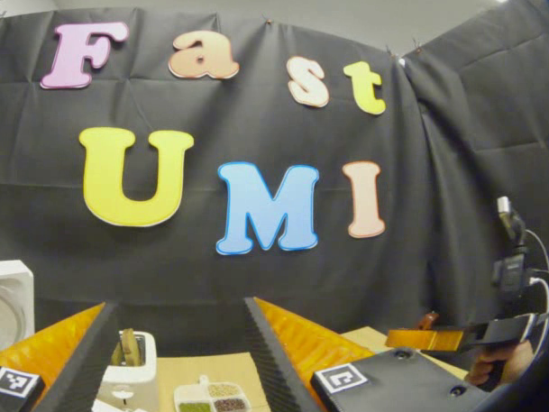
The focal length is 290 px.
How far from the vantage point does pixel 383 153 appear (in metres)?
1.148

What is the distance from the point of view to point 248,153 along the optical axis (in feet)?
3.036

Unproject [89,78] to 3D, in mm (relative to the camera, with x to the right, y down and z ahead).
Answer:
(-584, -486, 715)

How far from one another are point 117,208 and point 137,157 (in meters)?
0.192

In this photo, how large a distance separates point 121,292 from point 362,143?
1.057 meters

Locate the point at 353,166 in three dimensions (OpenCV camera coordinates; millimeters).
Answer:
(310, -158, 1062)

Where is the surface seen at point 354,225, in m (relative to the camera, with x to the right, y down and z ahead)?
(0.305, 0.086, 1.048)

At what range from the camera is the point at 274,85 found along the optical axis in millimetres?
969

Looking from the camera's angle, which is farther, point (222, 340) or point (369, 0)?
point (369, 0)

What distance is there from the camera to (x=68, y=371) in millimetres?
67

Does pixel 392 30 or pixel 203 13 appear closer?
pixel 203 13

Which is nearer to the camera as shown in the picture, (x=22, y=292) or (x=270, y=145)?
(x=22, y=292)

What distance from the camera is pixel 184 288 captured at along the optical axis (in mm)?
817

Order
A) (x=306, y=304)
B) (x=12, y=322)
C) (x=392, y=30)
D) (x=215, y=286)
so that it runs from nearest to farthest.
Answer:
(x=12, y=322)
(x=215, y=286)
(x=306, y=304)
(x=392, y=30)

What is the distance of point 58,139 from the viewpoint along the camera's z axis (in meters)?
0.668

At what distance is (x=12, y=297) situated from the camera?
278mm

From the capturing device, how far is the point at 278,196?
0.947 meters

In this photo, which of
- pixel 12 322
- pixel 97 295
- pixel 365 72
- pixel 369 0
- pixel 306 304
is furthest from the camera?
pixel 369 0

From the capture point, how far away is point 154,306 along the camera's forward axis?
2.542ft

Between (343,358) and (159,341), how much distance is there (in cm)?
87.8

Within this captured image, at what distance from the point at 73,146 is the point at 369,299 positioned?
48.94 inches

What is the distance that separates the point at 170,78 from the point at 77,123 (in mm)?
361

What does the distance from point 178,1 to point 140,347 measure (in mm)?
2868
